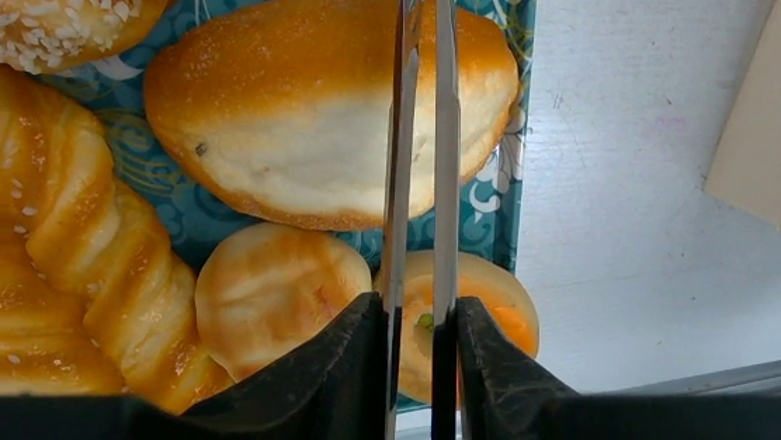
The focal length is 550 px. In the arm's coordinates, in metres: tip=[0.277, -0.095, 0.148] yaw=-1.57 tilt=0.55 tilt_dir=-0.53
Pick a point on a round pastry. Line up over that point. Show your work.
Round pastry: pixel (273, 283)
Where the gripper would land: (370, 212)
Error right in the image ≈ -0.041 m
Error up in the image ≈ -0.029 m
Image right, in the arm's axes = (cos(yaw), sin(yaw)) = (cos(-1.57), sin(-1.57)) = (0.001, -1.000)
Image up, in the arm's axes = (-sin(yaw), cos(yaw)) = (1.000, 0.001)
Move = error right × image right + error up × image up = -0.041 × (0.001, -1.000) + (-0.029) × (1.000, 0.001) = (-0.029, 0.041) m
Target = tip + move = (0.277, -0.095) + (-0.029, 0.041) = (0.248, -0.054) m
Length of the move = √((-0.029)² + 0.041²) = 0.050 m
Lined up to begin with (within 0.02 m)? 0.050 ≥ 0.02, so no
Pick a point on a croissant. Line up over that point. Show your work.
Croissant: pixel (99, 241)
Where the gripper would land: (370, 212)
Error right in the image ≈ -0.103 m
Error up in the image ≈ -0.008 m
Image right, in the arm's axes = (cos(yaw), sin(yaw)) = (cos(-1.57), sin(-1.57)) = (0.001, -1.000)
Image up, in the arm's axes = (-sin(yaw), cos(yaw)) = (1.000, 0.001)
Move = error right × image right + error up × image up = -0.103 × (0.001, -1.000) + (-0.008) × (1.000, 0.001) = (-0.008, 0.103) m
Target = tip + move = (0.277, -0.095) + (-0.008, 0.103) = (0.269, 0.008) m
Length of the move = √((-0.008)² + 0.103²) = 0.103 m
Lined up to begin with (within 0.02 m)? 0.103 ≥ 0.02, so no
